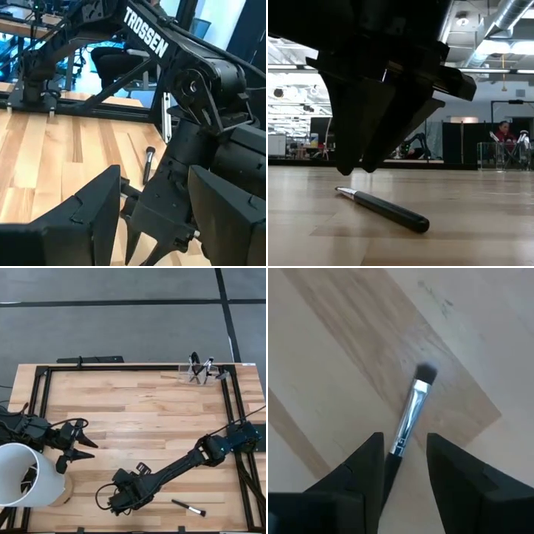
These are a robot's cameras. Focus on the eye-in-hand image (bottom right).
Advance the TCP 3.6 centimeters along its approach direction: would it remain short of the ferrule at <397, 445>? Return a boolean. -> false
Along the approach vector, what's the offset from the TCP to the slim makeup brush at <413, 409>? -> 0.023 meters
